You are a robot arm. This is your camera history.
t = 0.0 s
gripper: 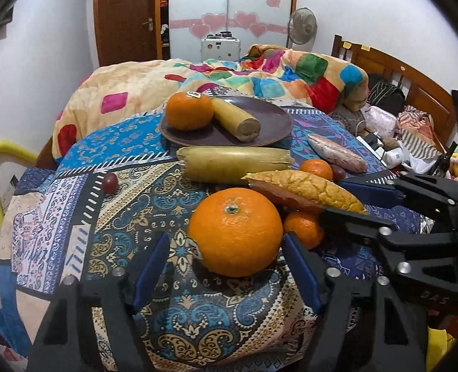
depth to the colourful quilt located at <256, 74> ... 62 cm
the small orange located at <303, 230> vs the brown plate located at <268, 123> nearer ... The small orange
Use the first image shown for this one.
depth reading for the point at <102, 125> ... 44 cm
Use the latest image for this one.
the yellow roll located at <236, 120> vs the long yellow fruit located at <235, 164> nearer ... The long yellow fruit
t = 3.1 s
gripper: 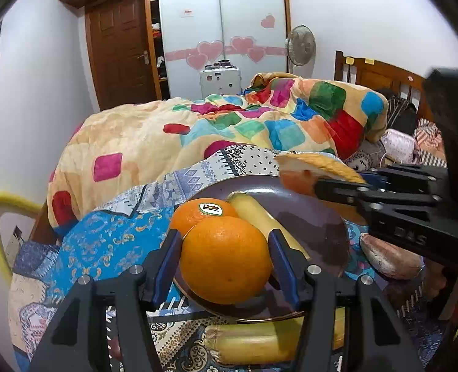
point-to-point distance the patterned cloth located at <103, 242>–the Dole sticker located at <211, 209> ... 17 cm
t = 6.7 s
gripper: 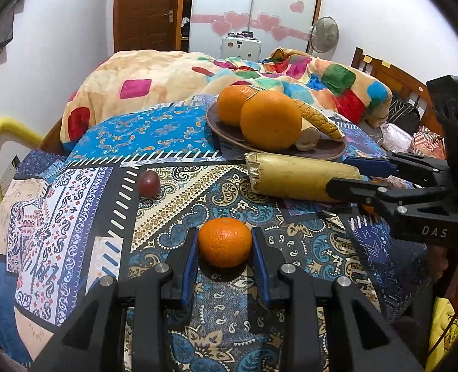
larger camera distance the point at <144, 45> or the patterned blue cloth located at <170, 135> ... The point at <144, 45>
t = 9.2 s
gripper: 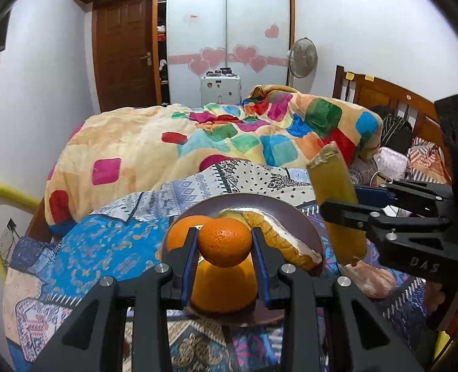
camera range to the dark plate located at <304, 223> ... 24 cm
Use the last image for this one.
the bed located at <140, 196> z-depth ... 39 cm
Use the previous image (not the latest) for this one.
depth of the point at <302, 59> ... 74 cm
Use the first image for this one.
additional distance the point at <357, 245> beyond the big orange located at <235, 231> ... 3 cm
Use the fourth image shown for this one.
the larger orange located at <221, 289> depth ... 13 cm
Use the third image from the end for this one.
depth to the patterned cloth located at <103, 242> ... 20 cm
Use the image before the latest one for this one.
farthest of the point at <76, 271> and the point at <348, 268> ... The point at <348, 268>
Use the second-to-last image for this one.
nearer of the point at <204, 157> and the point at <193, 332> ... The point at <193, 332>
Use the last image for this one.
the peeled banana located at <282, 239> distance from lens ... 18 cm
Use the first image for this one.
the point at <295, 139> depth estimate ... 26 cm
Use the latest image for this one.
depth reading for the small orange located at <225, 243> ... 10 cm
